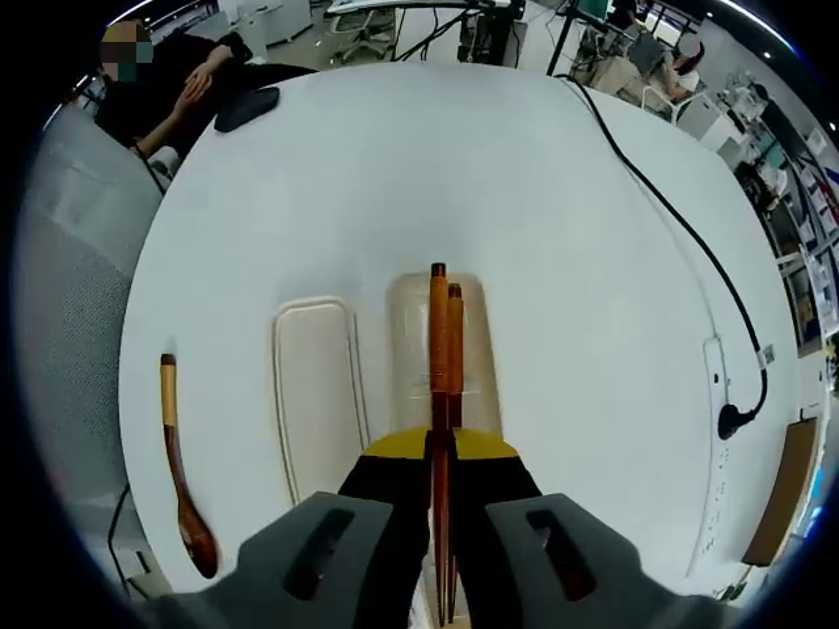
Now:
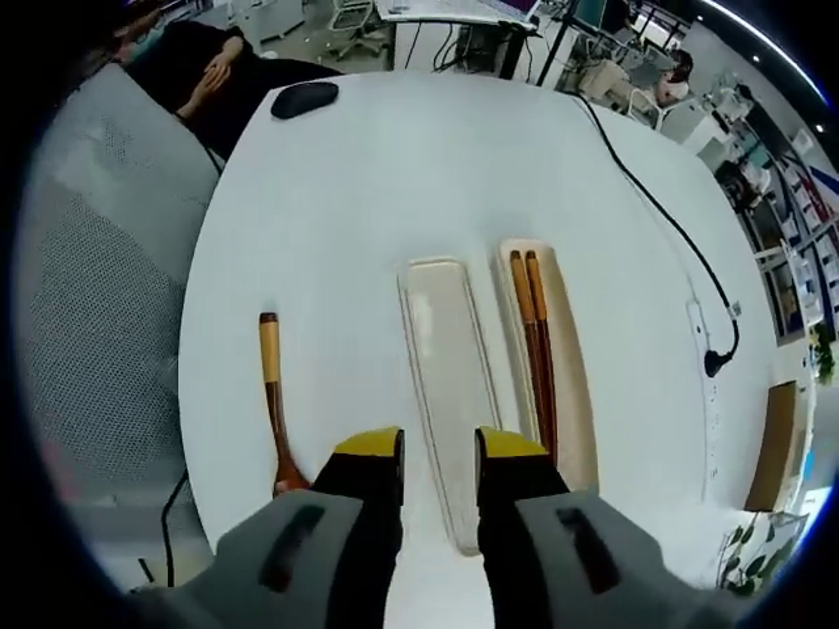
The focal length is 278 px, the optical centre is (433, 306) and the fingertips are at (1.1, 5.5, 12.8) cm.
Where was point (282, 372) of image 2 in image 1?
[177, 417]
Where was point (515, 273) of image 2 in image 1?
[433, 313]
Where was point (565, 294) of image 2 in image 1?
[490, 345]
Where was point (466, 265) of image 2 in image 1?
[353, 308]
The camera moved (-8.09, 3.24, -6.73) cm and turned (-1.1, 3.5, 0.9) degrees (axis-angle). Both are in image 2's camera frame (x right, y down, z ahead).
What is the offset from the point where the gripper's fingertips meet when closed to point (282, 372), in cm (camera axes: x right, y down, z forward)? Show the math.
Same point in image 1: (177, 417)
Lens distortion: too large to triangulate
Depth by eye ≈ 18.2 cm
Right of the camera ≈ -11.3 cm
Down from the camera ≈ 5.0 cm
From the fingertips = (right, down, depth) − fingertips = (-11.3, 5.0, 18.2) − (1.1, 5.5, 12.8) = (-12.4, -0.5, 5.4) cm
Would the fingertips close on that exact spot? no
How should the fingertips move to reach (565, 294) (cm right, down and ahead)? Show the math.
Same point in image 1: (490, 345)
Lens distortion: too large to triangulate
Depth by eye ≈ 20.5 cm
Right of the camera ≈ 10.6 cm
Down from the camera ≈ -1.0 cm
From the fingertips = (right, down, depth) − fingertips = (10.6, -1.0, 20.5) − (1.1, 5.5, 12.8) = (9.5, -6.5, 7.7) cm
Would the fingertips close on that exact spot? no
